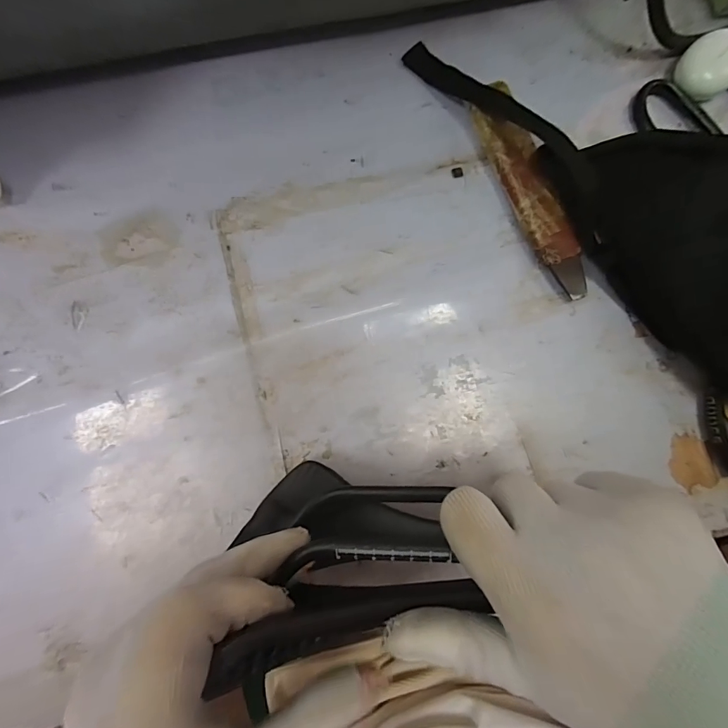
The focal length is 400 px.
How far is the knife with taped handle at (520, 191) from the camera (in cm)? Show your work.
Opposite edges: (486, 114), (576, 300)
Real size ≈ 16.5 cm
Size in the image = sqrt((576 - 486)^2 + (300 - 114)^2) = 207 px
Distance = focal length * real size / size in the image = 400 * 16.5 / 207 = 31.9 cm
